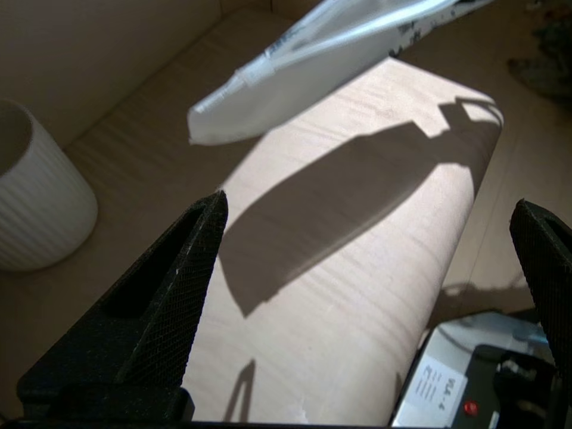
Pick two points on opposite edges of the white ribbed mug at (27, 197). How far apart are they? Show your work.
True span ~ 11.6 cm
Opposite edges: (27, 110), (27, 270)
Span in the image = 270 - 110 = 160 px
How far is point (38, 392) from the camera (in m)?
0.062
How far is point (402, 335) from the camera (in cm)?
29.8
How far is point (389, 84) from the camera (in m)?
0.432
